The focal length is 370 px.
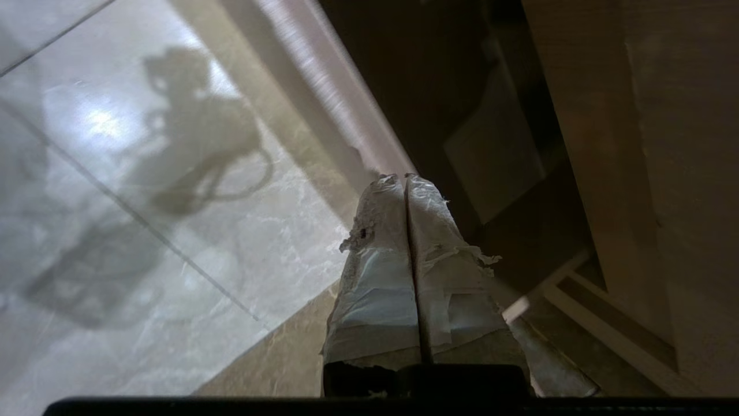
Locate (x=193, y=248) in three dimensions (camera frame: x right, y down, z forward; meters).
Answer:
(-0.295, 0.064, 0.621)

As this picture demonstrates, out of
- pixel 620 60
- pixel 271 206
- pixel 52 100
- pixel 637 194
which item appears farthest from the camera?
pixel 271 206

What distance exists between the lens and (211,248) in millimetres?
632

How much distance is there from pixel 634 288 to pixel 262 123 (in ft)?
1.71

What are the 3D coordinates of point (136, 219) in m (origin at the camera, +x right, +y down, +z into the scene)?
(-0.361, 0.015, 0.575)

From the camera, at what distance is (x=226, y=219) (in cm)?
62.3

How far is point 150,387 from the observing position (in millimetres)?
687

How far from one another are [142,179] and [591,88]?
0.58 m

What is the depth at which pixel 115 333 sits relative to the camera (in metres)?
0.63

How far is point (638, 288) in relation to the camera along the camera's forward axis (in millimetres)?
293

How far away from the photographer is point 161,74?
51.9 centimetres

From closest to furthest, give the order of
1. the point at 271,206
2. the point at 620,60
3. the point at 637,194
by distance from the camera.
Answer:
the point at 620,60
the point at 637,194
the point at 271,206

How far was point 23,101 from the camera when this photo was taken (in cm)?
47.7

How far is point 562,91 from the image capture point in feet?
0.75

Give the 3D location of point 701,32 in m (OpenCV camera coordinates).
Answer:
(0.116, -0.062, 0.129)

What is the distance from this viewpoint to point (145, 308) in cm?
63.0

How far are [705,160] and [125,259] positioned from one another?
693 mm

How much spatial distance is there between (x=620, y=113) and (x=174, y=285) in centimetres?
66.2

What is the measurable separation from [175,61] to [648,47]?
0.55 metres

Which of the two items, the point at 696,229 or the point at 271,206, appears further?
the point at 271,206

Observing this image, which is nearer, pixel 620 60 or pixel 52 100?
pixel 620 60

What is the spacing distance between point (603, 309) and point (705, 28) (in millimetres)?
323
